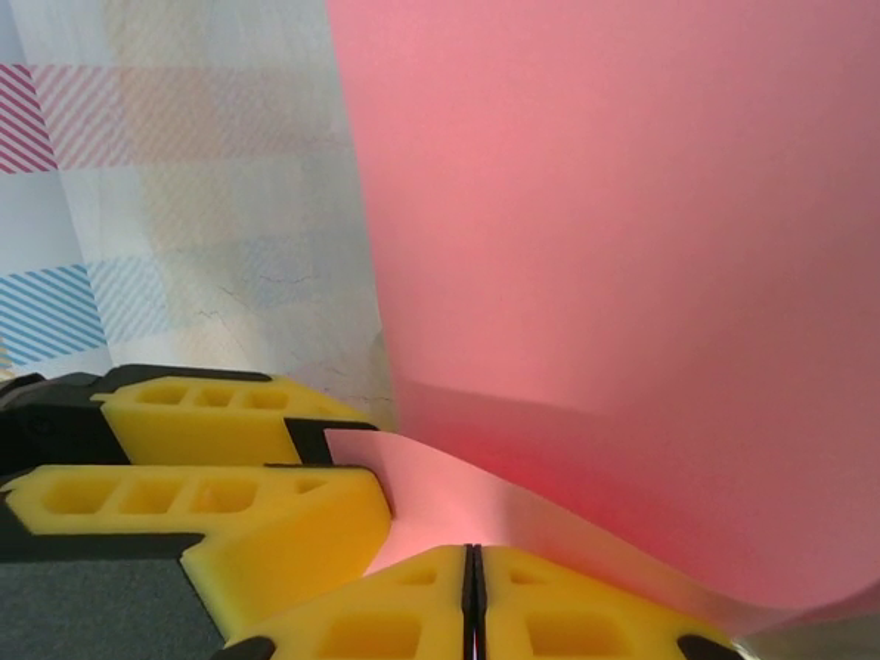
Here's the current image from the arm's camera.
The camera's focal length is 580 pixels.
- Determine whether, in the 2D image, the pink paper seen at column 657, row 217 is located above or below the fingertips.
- In the 2D image, the pink paper seen at column 657, row 217 is above the fingertips.
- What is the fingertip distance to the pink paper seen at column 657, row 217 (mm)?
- Estimated at 61 mm.
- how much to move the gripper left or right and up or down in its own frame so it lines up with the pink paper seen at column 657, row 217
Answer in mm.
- You'd move 23 mm to the right and 56 mm up.
